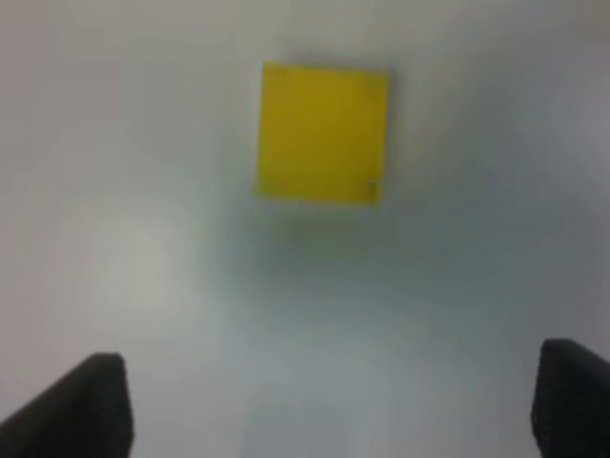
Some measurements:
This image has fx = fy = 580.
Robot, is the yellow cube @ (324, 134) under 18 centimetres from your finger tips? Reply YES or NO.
YES
